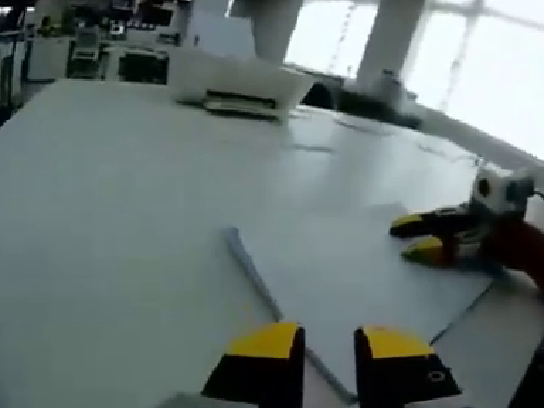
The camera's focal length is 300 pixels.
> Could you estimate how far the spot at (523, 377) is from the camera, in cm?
Roughly 16.4 cm.
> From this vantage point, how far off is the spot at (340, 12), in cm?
Roughly 341.4 cm.
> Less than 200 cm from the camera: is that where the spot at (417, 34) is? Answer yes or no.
No.
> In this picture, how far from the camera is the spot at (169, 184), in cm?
Roughly 35.7 cm.
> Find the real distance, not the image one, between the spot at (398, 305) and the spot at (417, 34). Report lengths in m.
Roughly 3.181 m.
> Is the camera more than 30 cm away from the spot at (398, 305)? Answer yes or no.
No.
